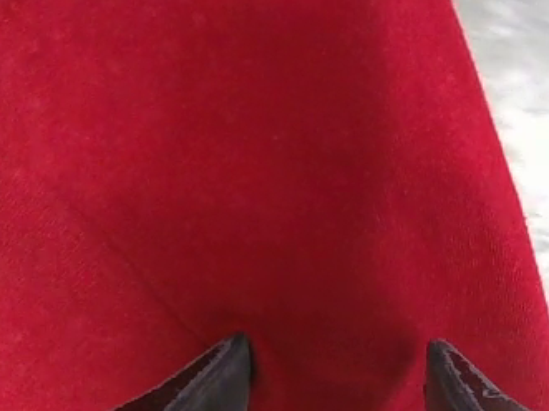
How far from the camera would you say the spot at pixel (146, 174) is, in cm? around 14.0 centimetres
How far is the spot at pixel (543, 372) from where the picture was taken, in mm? around 166 millimetres
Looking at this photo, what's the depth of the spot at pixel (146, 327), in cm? around 14.8 centimetres
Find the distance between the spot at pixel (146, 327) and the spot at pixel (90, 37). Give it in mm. around 61 millimetres
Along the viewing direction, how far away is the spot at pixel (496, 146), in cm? around 15.1 centimetres
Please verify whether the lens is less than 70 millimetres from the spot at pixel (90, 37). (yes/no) no
